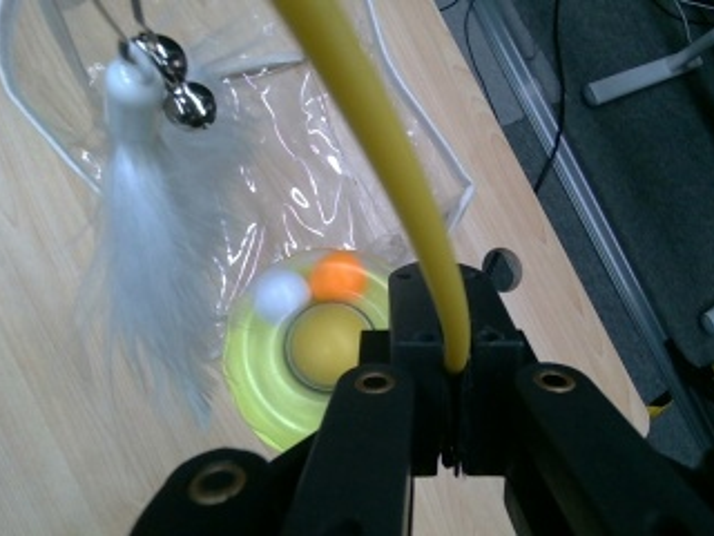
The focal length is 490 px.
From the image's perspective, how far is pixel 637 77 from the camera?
144.1 cm

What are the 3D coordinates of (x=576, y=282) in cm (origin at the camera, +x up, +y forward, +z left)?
(-1.7, 54.2, -25.4)

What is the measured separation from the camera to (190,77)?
473 millimetres

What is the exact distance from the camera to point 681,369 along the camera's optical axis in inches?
52.59

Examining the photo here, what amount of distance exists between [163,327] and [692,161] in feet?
5.525

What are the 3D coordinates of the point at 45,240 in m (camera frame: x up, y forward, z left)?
(0.023, 0.424, 0.258)

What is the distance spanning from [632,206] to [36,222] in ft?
4.844

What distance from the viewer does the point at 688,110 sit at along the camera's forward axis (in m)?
1.515

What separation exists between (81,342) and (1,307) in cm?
6.5

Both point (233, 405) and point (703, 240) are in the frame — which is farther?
point (703, 240)

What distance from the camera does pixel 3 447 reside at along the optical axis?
1.292 ft

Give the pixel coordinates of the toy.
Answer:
(304,345)

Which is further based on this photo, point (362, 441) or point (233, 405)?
point (233, 405)

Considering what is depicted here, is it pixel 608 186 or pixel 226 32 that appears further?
pixel 608 186

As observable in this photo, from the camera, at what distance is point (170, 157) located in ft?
1.476

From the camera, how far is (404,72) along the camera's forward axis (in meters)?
0.531

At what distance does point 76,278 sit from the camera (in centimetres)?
42.5

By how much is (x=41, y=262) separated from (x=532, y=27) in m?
1.457
